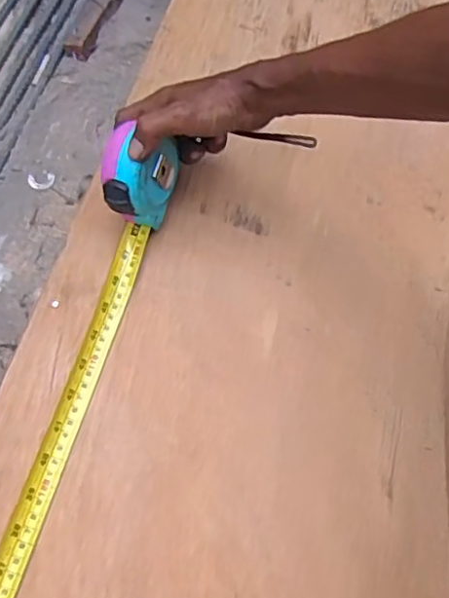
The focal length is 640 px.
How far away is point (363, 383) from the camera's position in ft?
1.809

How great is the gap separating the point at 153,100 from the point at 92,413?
258 millimetres

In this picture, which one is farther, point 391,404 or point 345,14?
point 345,14

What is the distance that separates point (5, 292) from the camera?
2.379 feet

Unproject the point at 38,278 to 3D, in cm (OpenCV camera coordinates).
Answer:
(-21.3, -2.5, 73.3)

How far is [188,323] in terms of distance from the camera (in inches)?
21.25

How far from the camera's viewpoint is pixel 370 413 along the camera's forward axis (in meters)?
0.543

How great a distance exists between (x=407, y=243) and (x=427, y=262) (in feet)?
0.084

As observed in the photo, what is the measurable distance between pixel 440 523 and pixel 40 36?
81.8cm

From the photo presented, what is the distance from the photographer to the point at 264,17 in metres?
0.692

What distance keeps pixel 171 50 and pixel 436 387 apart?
42.3 centimetres

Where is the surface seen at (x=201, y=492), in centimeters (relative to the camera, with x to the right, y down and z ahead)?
(-1.8, 14.7, 49.3)

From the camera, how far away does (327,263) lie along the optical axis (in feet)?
1.925

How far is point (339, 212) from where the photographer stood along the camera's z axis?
611 mm

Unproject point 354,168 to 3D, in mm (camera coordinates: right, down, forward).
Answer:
(130, -132, 633)

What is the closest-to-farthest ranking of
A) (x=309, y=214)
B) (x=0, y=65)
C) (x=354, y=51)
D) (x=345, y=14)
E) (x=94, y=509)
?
(x=354, y=51) → (x=94, y=509) → (x=309, y=214) → (x=345, y=14) → (x=0, y=65)

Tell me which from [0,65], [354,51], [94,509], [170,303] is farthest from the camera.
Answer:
[0,65]

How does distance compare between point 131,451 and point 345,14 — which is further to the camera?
point 345,14

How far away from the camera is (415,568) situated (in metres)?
0.500

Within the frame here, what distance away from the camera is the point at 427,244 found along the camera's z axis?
0.618 metres

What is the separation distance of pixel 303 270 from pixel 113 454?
0.229 metres

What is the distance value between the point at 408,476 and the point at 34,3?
85.3cm

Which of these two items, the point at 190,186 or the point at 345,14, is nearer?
the point at 190,186
